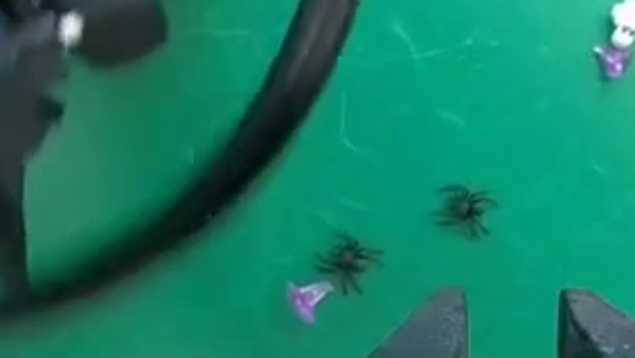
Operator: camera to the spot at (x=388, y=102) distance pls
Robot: roughly 0.411 m
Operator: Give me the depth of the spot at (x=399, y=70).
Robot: roughly 0.417 m
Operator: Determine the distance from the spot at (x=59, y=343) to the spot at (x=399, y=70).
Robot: roughly 0.222 m
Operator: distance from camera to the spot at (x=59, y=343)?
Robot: roughly 0.375 m
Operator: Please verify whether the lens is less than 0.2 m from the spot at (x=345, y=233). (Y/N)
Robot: N
